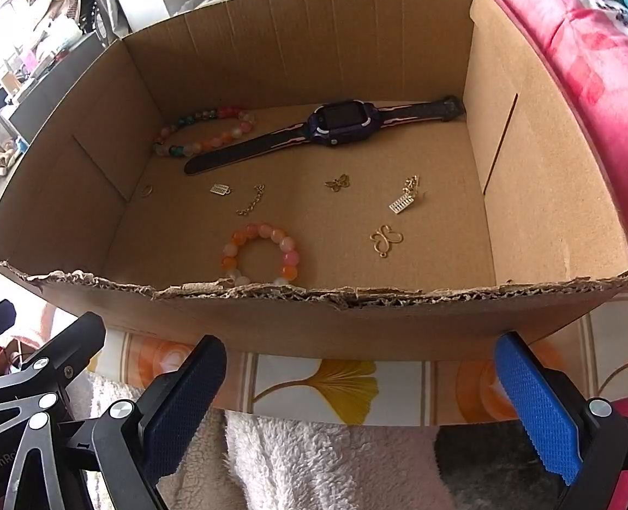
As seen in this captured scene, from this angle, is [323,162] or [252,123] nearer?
[323,162]

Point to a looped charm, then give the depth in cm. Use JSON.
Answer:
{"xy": [383, 239], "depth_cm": 20.0}

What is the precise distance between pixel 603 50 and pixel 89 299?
49.4 cm

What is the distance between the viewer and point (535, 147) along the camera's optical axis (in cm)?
11.2

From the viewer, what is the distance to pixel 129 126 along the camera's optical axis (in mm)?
249

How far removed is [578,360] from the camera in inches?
5.42

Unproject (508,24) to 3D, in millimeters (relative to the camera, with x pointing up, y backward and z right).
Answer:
(120, -120, 95)

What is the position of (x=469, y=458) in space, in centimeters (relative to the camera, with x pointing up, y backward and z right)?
(-37.7, -48.1, 26.8)

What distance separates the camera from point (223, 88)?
0.866ft

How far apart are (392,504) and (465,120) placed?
27.7 centimetres

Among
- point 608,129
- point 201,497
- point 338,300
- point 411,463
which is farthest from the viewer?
point 608,129

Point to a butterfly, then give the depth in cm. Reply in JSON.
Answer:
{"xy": [337, 183], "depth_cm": 22.4}

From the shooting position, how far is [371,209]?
21.0 cm

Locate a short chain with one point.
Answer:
(251, 201)

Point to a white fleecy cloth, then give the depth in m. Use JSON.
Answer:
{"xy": [342, 499], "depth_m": 0.146}

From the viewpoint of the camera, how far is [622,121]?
0.646ft

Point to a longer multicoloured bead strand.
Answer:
[203, 132]

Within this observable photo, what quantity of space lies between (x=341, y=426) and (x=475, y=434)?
0.500 m

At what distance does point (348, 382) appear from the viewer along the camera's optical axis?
6.54 inches

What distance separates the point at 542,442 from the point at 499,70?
0.179 m

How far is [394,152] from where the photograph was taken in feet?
0.750

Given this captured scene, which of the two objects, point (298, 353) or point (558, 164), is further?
point (298, 353)

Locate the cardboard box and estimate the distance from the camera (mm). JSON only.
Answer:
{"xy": [408, 319], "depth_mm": 87}
